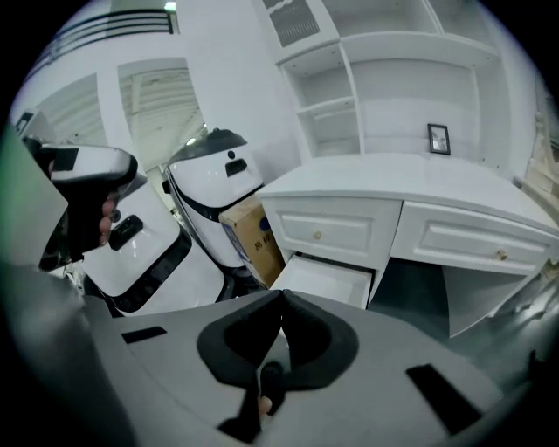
Quick one: pixel [242, 135] or pixel [256, 209], which is farther out from the camera? Format: JSON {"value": "pixel [242, 135]"}
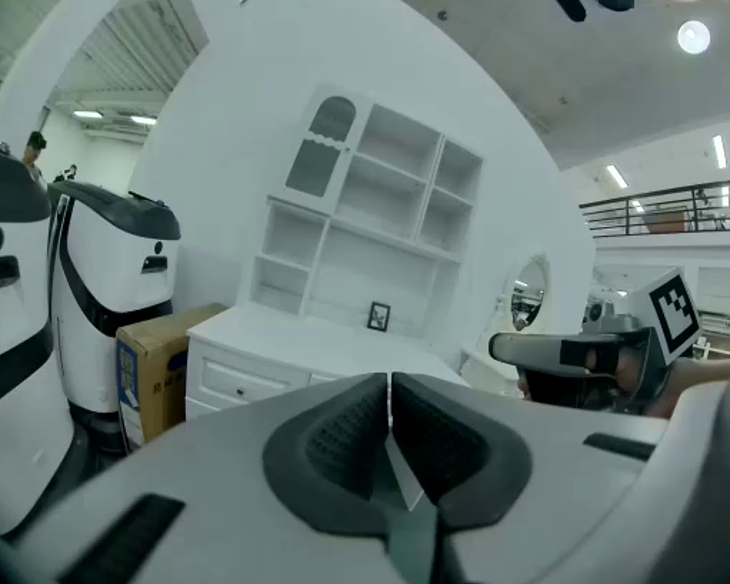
Quick one: the small arched door at [316, 149] or pixel [429, 357], which is farther out from the camera? Format: JSON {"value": "pixel [429, 357]"}
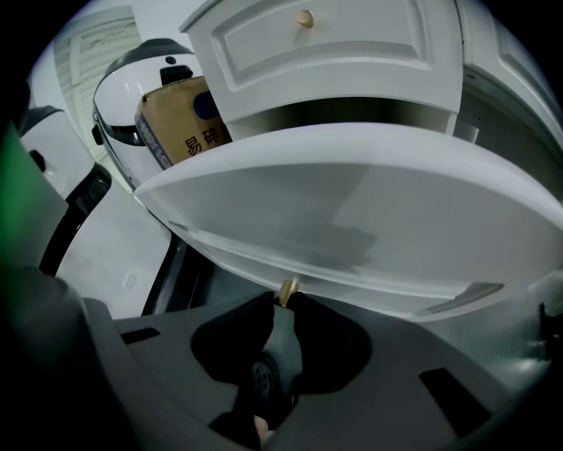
Quick one: pixel [233, 108] or pixel [167, 151], which is farther out from the camera? Format: JSON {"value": "pixel [167, 151]"}
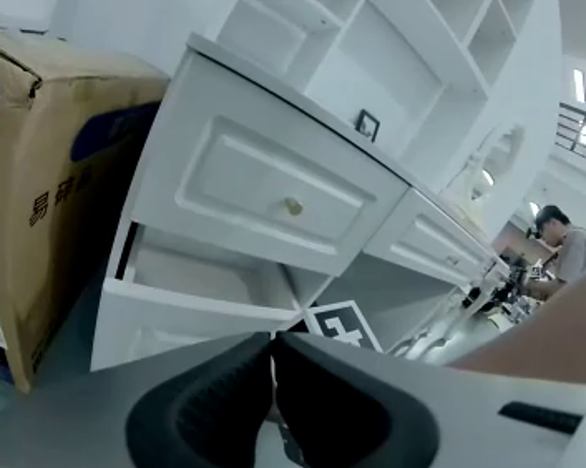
Quick one: the cabinet at [274, 190] or pixel [468, 166], which is farther out from the camera? Format: JSON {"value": "pixel [468, 166]"}
